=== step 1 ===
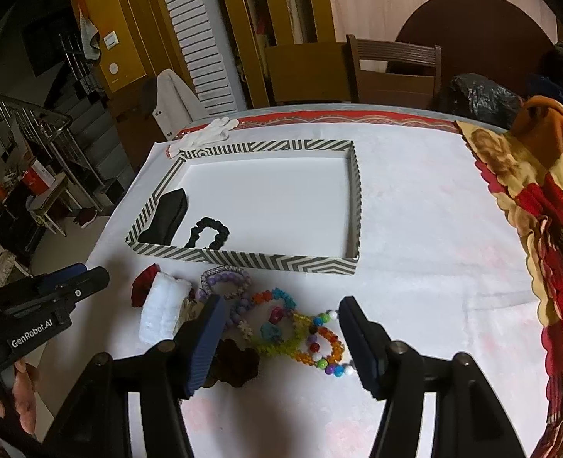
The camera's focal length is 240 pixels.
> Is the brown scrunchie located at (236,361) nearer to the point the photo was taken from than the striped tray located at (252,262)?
Yes.
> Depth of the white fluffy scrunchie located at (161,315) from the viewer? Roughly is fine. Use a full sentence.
The estimated depth of the white fluffy scrunchie located at (161,315) from the camera is 21 cm.
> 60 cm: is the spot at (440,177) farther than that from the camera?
No.
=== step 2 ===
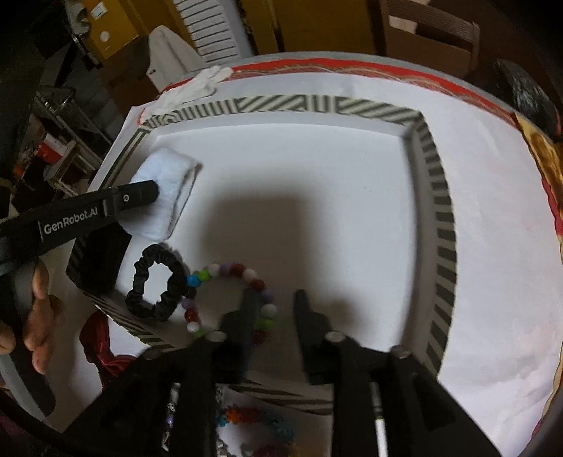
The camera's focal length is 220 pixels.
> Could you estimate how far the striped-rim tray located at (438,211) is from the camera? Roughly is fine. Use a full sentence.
The distance from the camera to the striped-rim tray located at (438,211) is 11 cm.
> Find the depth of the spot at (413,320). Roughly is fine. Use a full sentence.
In this image, the depth of the spot at (413,320) is roughly 11 cm.
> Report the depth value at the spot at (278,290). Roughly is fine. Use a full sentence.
The distance from the camera to the spot at (278,290) is 14 cm.
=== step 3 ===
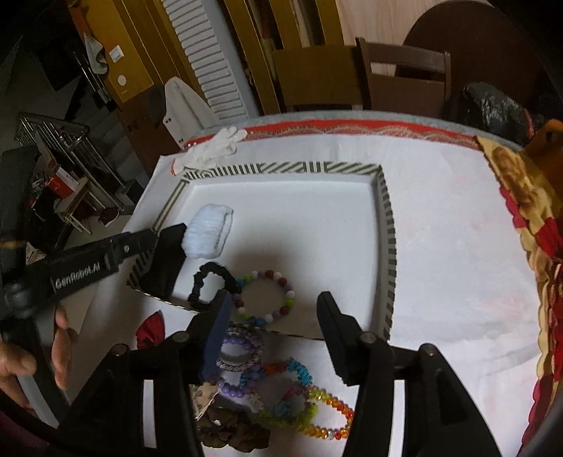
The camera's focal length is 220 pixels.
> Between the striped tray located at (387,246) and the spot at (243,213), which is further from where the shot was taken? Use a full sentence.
Of the spot at (243,213) and the striped tray located at (387,246), the one sitting further away is the spot at (243,213).
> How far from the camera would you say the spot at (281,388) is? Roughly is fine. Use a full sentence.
The picture puts the spot at (281,388) at a depth of 17 cm.
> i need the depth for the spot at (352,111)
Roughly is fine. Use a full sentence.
Seen from the camera, the spot at (352,111) lies at a depth of 42 cm.
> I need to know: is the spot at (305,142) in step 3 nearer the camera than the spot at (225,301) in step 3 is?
No.
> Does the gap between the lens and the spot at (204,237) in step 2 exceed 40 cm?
No.
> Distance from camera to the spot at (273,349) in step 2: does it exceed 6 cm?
Yes.
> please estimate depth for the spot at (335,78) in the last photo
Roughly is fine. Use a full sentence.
The depth of the spot at (335,78) in the last photo is 65 cm.
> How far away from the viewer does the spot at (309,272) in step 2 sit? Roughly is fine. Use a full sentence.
The picture puts the spot at (309,272) in step 2 at a depth of 14 cm.
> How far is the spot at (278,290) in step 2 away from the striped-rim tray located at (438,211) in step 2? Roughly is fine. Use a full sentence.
A straight line from the spot at (278,290) in step 2 to the striped-rim tray located at (438,211) in step 2 would be 12 cm long.
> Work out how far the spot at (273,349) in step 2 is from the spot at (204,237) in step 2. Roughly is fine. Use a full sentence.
The estimated distance from the spot at (204,237) in step 2 to the spot at (273,349) in step 2 is 10 cm.
